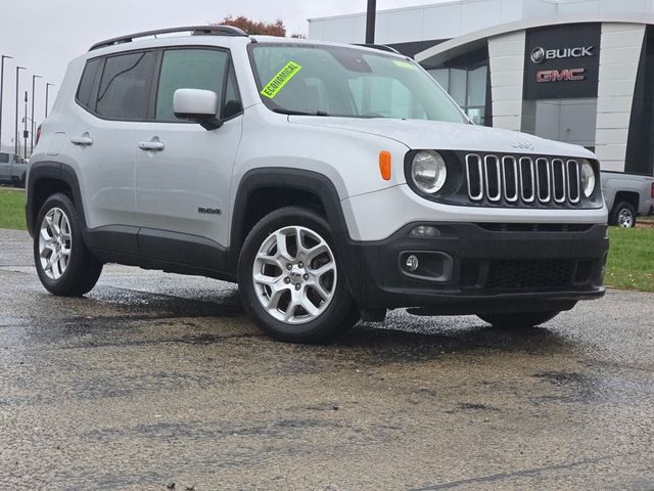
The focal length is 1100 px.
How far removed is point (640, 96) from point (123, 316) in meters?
36.0

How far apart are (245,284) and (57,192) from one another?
2629 mm

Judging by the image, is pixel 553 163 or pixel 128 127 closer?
pixel 553 163

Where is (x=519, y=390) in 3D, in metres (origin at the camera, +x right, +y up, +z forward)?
(0.92, -0.69, 5.24)

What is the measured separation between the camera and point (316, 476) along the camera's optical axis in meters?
3.68

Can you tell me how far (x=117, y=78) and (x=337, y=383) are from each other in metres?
3.78

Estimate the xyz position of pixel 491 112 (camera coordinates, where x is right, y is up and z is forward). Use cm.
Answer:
(678, 551, 4544)

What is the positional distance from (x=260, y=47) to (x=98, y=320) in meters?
2.07

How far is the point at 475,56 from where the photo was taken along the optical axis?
47.3 metres

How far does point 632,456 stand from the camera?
405cm

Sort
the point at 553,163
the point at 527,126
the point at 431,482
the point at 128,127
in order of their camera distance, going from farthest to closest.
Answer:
the point at 527,126, the point at 128,127, the point at 553,163, the point at 431,482

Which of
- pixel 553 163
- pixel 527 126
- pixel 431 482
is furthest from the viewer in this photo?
pixel 527 126

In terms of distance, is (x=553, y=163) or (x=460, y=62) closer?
(x=553, y=163)

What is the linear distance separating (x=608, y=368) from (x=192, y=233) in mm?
2741

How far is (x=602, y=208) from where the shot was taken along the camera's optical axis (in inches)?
267

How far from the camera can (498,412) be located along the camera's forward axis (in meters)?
4.74

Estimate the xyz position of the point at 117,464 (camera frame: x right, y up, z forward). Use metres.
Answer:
(-0.71, -0.74, 3.73)

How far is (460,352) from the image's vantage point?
6324mm

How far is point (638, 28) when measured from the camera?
3997 cm

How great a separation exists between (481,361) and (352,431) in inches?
73.5

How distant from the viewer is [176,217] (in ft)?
23.5

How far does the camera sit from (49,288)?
27.3 feet

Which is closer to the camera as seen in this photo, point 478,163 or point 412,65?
point 478,163
